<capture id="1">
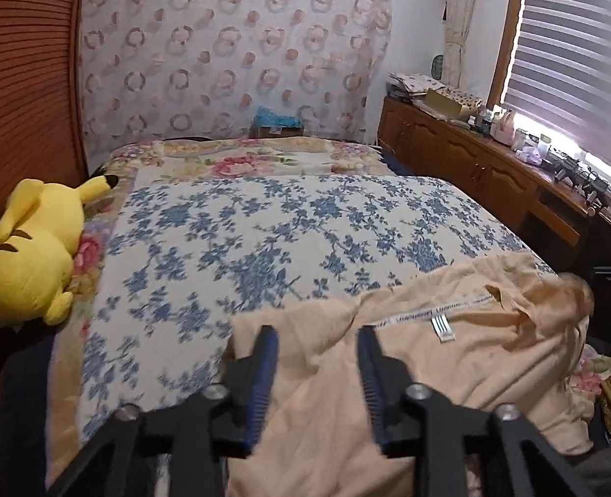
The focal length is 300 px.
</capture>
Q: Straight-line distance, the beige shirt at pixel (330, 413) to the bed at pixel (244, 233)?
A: 26.5 cm
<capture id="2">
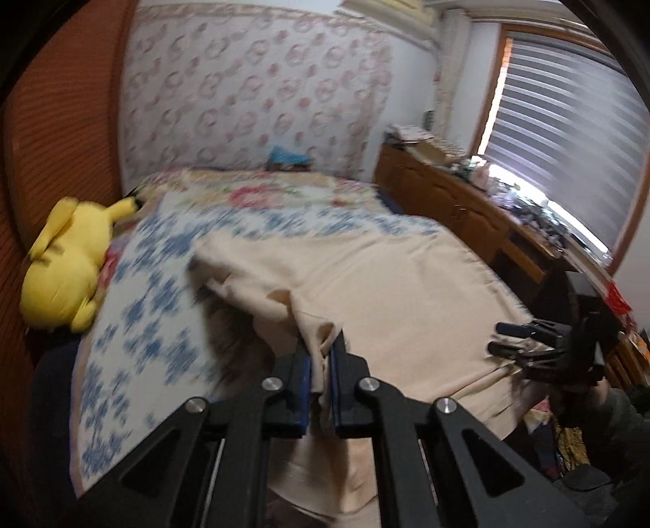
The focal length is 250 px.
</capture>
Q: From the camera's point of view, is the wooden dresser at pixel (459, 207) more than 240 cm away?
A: no
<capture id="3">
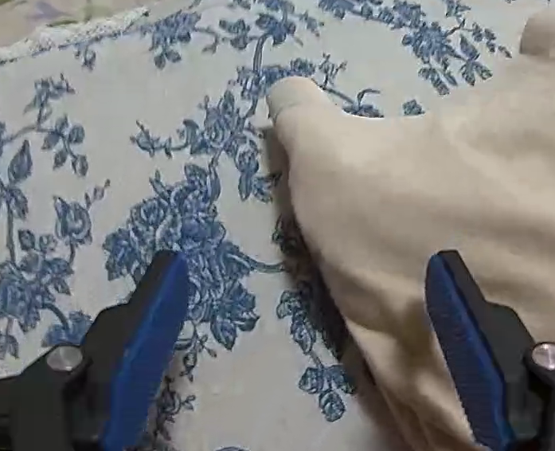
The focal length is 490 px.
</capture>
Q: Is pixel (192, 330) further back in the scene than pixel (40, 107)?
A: no
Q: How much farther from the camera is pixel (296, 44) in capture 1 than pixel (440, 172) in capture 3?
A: 168.1 cm
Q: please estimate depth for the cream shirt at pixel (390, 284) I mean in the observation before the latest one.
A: 35.0 cm
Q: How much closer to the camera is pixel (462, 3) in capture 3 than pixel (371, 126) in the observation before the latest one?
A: 178.8 cm
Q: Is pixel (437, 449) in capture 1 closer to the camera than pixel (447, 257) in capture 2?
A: yes
